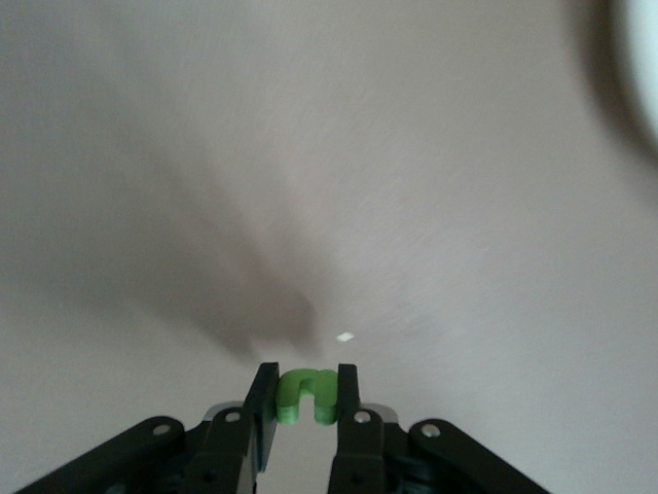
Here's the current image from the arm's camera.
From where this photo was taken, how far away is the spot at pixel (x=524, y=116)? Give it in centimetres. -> 16.8
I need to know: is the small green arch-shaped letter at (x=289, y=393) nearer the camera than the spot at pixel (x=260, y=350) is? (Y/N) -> Y
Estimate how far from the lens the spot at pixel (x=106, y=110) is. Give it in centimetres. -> 14.3
